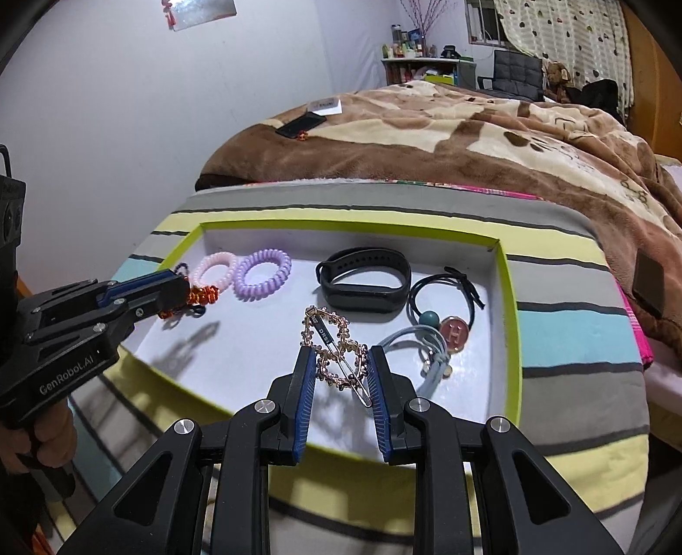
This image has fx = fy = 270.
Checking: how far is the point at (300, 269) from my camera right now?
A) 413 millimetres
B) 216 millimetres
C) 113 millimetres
B
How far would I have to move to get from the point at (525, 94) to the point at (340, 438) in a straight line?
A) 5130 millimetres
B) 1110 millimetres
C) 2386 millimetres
C
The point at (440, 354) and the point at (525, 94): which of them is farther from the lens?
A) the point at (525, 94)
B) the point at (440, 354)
A
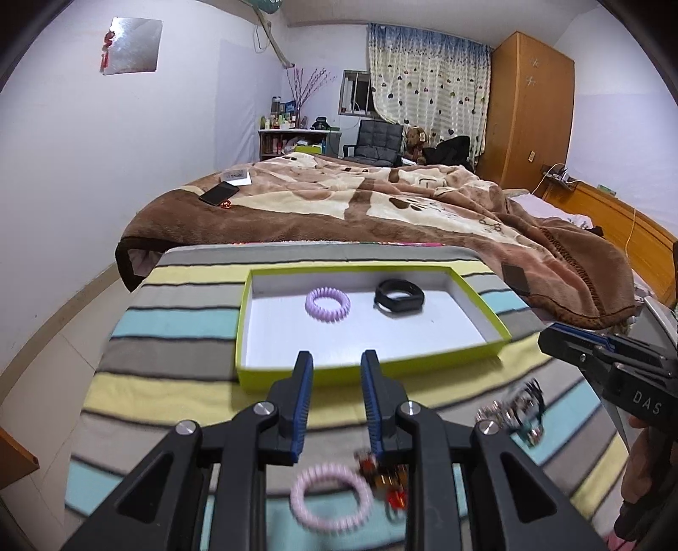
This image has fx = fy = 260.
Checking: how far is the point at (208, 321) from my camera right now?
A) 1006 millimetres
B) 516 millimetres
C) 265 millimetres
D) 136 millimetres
C
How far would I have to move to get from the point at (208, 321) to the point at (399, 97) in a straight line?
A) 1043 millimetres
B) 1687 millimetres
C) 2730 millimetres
C
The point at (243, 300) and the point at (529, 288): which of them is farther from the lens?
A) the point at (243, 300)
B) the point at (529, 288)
B
